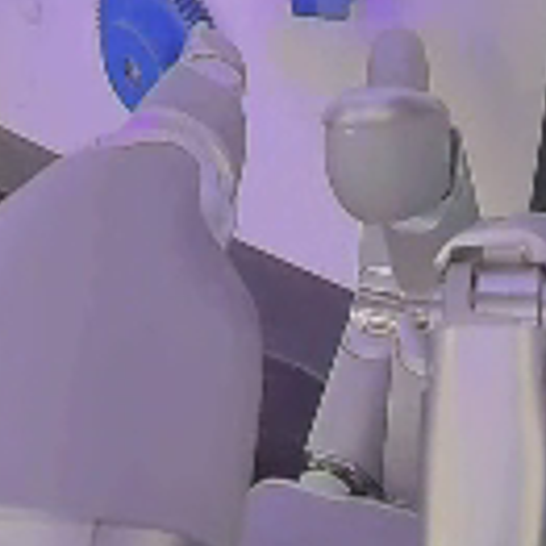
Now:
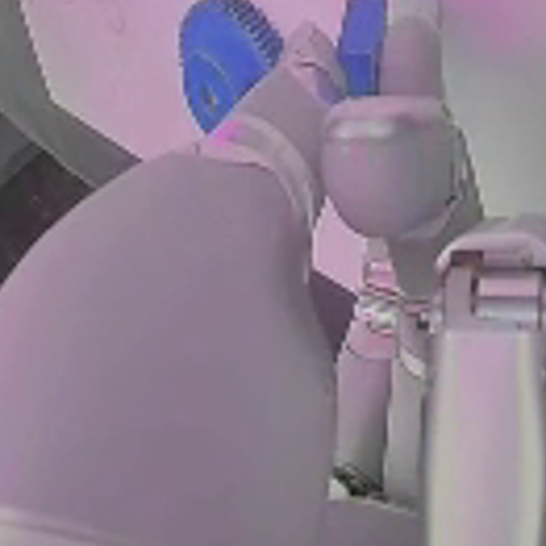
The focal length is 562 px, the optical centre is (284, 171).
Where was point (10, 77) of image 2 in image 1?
out of view
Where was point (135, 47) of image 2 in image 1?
[51, 35]
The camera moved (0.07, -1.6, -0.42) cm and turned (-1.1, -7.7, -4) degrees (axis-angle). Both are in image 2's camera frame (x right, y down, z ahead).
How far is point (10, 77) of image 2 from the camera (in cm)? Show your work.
In image 1: out of view, so can't triangulate
Depth by eye ≈ 50.0 cm
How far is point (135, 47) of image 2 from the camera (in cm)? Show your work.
In image 1: (51, 35)
Lens distortion: too large to triangulate
Depth by eye ≈ 28.9 cm
